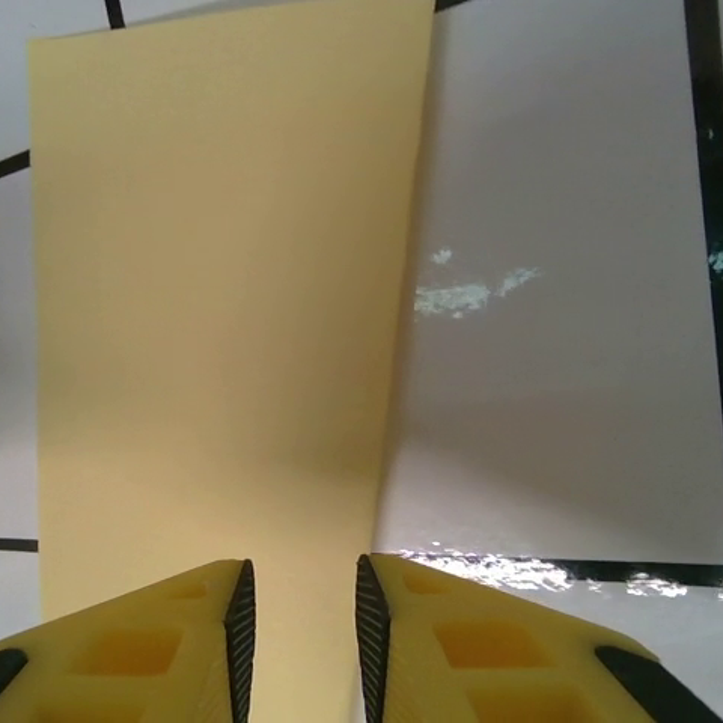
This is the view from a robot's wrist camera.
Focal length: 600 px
Query: left or right to line up w/ the yellow paper sheet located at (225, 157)?
Result: Left.
Query: Distance the end effector must still advance to draw even with the yellow paper sheet?
Result: 5.7 centimeters.
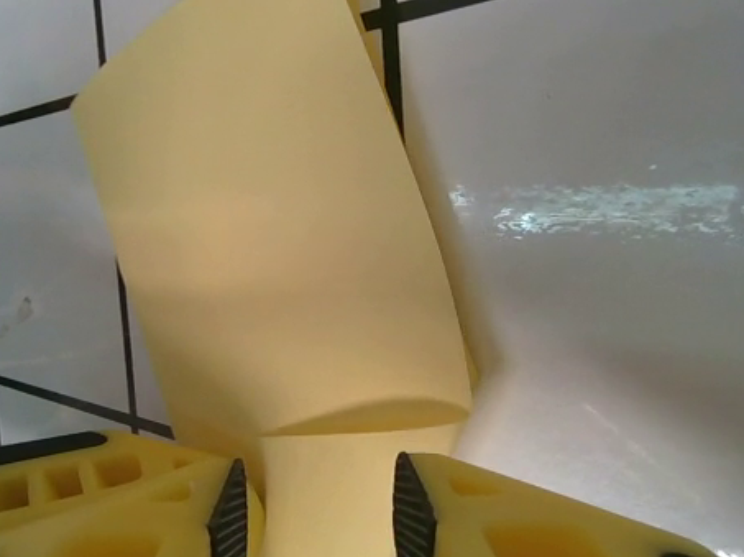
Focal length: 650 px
Query: Distance the end effector must still advance to draw even with the paper located at (280, 255)?
Result: 6.5 centimeters.
